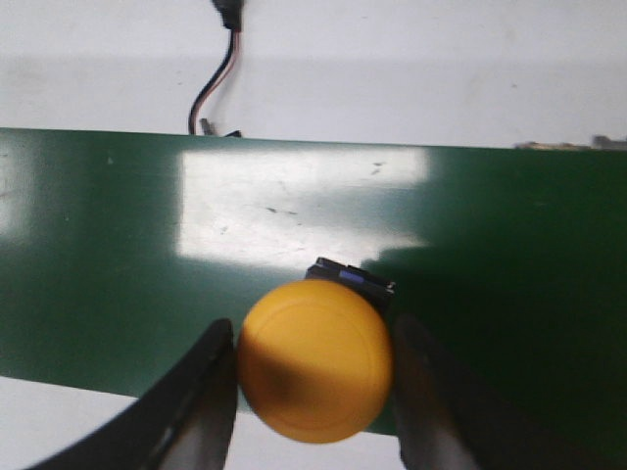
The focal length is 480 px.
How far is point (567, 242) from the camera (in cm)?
23.0
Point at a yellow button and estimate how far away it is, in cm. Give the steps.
Position in the image: (314, 348)
Edge pixels: (314, 280), (314, 442)
Apparent size = 442 - 280 = 162 px
Physical size ≈ 3.4 cm
Depth = focal length × physical size / apparent size = 480 × 3.4 / 162 = 10.1 cm
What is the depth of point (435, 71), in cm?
31.5
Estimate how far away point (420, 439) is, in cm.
8.9
